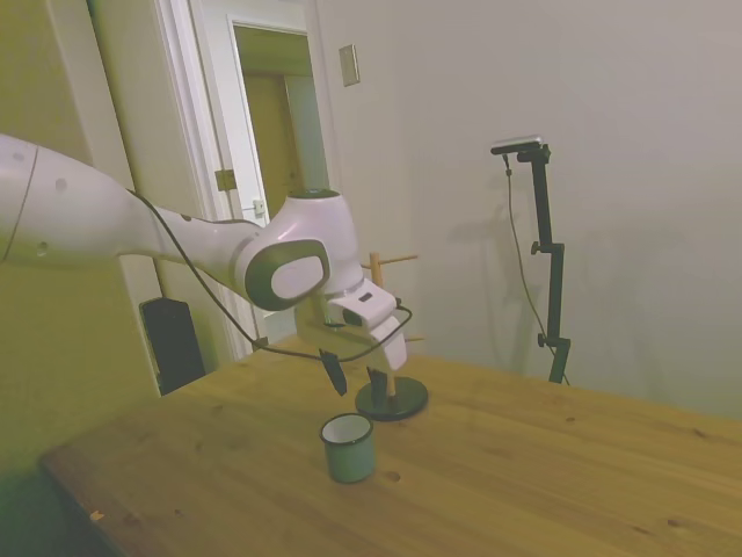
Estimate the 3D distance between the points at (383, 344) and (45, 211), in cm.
39.4
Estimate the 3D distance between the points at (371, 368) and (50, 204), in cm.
43.9
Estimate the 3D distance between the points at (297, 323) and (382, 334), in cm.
18.4
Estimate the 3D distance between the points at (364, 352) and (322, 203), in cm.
22.0
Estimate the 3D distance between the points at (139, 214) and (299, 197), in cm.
18.2
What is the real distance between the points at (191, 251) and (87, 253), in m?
0.18
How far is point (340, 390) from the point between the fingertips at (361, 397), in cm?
3.8
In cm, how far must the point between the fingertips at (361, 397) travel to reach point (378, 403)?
4.5
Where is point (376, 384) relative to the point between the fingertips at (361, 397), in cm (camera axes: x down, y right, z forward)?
-3.5, 2.4, -6.0
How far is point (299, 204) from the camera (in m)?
0.57
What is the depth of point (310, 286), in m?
0.56
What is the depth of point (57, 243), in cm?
39.3
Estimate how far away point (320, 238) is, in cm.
57.5
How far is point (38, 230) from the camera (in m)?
0.38
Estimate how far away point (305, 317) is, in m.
0.72
